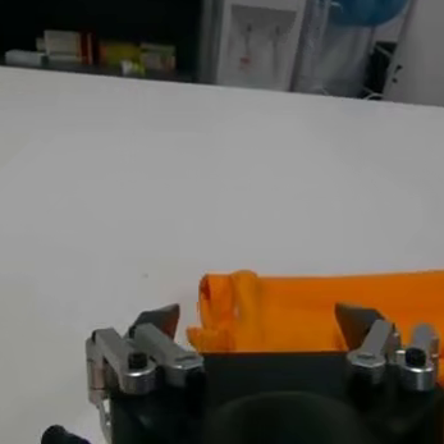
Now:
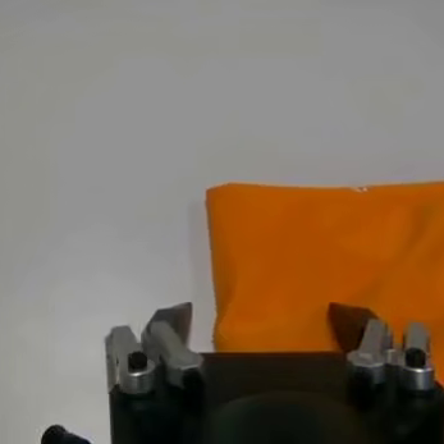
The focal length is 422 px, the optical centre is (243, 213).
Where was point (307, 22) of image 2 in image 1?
[195, 124]
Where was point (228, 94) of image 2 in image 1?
[89, 165]
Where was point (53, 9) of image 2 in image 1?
out of view
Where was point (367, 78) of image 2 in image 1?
[232, 159]
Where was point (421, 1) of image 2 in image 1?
[317, 115]
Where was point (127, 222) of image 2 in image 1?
out of view
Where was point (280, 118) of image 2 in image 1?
[128, 181]
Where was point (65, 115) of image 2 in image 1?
out of view
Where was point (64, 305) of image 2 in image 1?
out of view
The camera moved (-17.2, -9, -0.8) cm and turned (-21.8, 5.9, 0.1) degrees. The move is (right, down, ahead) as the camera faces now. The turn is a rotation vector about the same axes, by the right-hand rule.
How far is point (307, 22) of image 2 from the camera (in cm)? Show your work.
In image 1: (195, 124)
Lens distortion: small
Corrected for the turn = (195, 124) rotated by (21.8, -5.9, -0.1) degrees = (137, -72)
Shift in x = 137 - 307 = -170 px
Pixels from centre = 137 - 243 = -106 px
Depth = (focal length · move right - pixels from centre · move ahead) / shift = (422 · (-17.2) - (-106) · (-0.8)) / (-170) = (-7258.4 - 84.8) / (-170) = -7343.2 / (-170) = 43.2 cm
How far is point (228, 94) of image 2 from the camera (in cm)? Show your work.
In image 1: (89, 165)
Lens distortion: small
Corrected for the turn = (89, 165) rotated by (21.8, -5.9, -0.1) degrees = (12, -21)
Shift in x = 12 - 228 = -216 px
Pixels from centre = 12 - 243 = -231 px
Depth = (focal length · move right - pixels from centre · move ahead) / shift = (422 · (-17.2) - (-231) · (-0.8)) / (-216) = (-7258.4 - 184.8) / (-216) = -7443.2 / (-216) = 34.5 cm
